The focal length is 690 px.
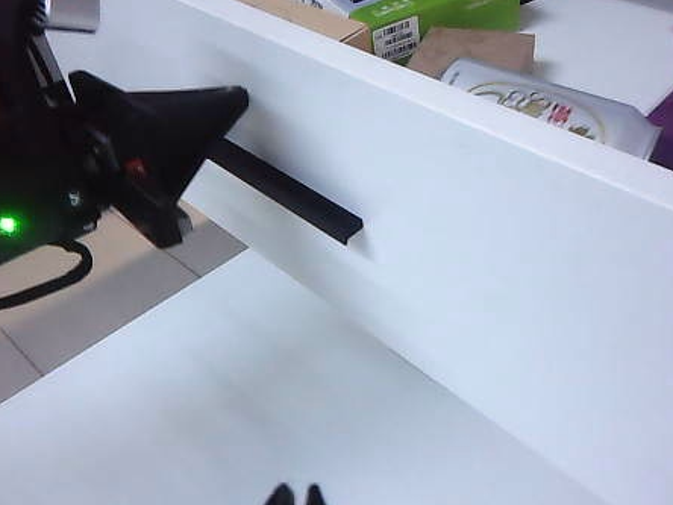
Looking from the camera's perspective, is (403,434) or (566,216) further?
(403,434)

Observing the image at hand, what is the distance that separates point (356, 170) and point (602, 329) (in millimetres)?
136

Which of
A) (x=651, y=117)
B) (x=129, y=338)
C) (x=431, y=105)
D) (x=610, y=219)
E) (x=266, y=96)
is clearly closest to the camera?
(x=610, y=219)

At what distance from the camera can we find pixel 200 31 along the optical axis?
1.223 feet

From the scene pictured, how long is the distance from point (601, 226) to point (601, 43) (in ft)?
1.165

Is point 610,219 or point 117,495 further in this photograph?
point 117,495

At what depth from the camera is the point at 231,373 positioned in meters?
0.564

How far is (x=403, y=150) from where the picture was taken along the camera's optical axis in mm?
299

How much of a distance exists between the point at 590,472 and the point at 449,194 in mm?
151

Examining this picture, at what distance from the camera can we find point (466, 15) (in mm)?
526

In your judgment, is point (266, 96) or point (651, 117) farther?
point (651, 117)

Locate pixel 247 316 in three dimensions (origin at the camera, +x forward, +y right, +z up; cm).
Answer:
(60.8, -7.7, -5.6)

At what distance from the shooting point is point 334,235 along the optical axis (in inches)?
14.31

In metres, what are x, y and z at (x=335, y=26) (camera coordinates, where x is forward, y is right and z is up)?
(0.476, -0.001, 0.158)

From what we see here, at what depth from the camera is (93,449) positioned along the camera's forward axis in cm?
52.8

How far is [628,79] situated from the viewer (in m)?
0.494

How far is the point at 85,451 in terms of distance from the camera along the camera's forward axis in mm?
529

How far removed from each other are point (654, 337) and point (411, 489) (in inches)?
10.67

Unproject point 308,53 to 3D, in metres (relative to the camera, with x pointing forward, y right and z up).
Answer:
(0.314, -0.013, 0.091)

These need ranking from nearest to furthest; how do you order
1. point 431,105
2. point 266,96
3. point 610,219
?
1. point 610,219
2. point 431,105
3. point 266,96

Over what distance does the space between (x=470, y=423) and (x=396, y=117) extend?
0.293m

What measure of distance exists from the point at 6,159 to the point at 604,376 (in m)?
0.270

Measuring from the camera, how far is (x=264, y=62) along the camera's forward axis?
1.127 ft
